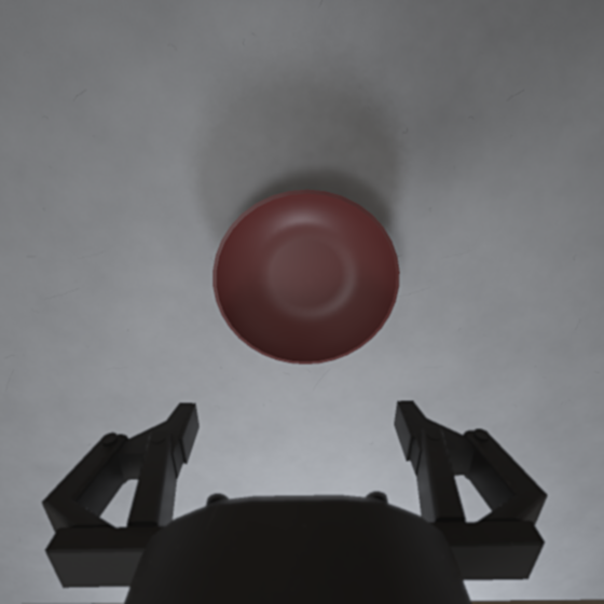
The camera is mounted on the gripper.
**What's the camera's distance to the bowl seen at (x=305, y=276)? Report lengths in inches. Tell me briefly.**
Estimated at 13.0in.

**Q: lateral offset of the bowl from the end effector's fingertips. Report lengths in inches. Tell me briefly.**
0.3in to the right to line up with the bowl.

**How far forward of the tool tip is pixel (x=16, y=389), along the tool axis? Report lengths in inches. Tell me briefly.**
Still 8.4in.

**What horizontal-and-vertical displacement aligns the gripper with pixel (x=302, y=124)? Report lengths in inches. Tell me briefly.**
0.2in to the right and 4.1in up.

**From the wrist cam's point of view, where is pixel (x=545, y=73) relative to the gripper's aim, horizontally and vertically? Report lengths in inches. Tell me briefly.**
Adjust 7.4in to the right and 5.4in up.

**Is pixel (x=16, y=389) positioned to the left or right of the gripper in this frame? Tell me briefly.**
My answer: left.

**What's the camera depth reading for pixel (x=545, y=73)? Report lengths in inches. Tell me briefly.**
Its depth is about 10.5in.

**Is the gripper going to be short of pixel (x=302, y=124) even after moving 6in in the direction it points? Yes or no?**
Yes

